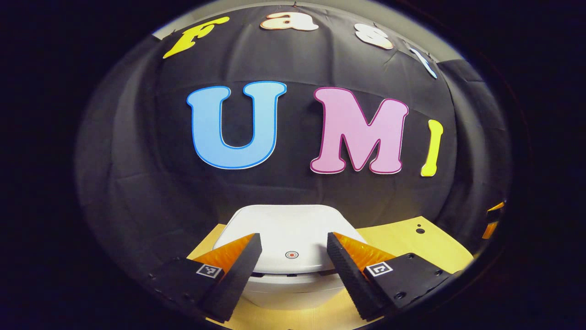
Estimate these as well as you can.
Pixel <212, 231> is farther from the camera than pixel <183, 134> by 14.5 cm.
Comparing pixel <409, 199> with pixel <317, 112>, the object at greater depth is pixel <409, 199>.
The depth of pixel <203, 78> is 33.2 cm.
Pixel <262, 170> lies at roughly 45.9 cm from the camera.
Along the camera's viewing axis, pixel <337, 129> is 42.1 cm out.
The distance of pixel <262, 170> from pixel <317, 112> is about 26.8 cm.
